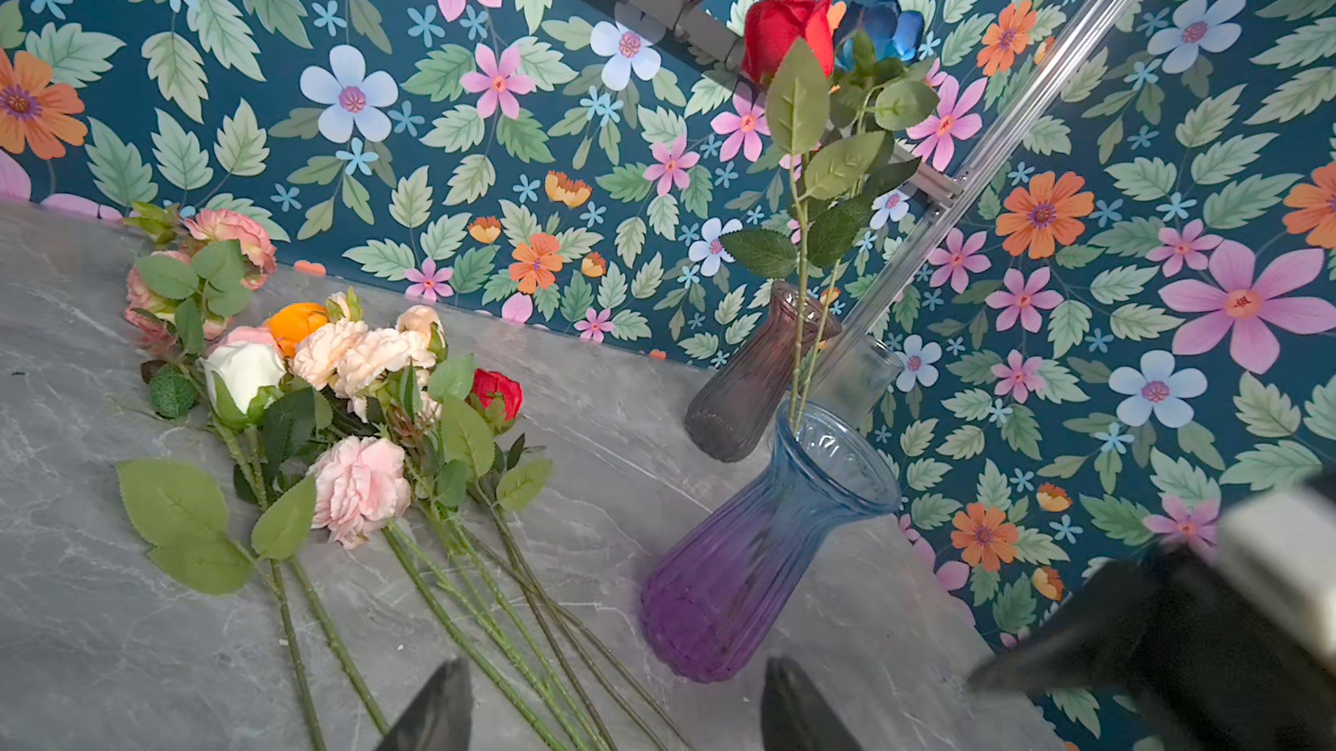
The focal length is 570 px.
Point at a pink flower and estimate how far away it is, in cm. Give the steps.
Position in the image: (1244, 304)
Opposite edges: (1229, 241), (1269, 367)
Apparent size = √((1269 - 1229)² + (367 - 241)²) = 132 px
Actual size ≈ 14.1 cm
Depth = focal length · actual size / apparent size = 570 · 14.1 / 132 = 60.9 cm
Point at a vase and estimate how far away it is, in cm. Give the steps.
Position in the image: (719, 586)
Opposite edges: (651, 648), (861, 435)
Apparent size = √((861 - 651)² + (648 - 435)²) = 299 px
Actual size ≈ 23.6 cm
Depth = focal length · actual size / apparent size = 570 · 23.6 / 299 = 45.0 cm
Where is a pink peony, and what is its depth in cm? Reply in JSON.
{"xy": [364, 491], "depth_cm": 39.8}
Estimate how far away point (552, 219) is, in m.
0.731
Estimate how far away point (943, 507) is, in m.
0.871
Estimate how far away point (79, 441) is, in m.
0.381
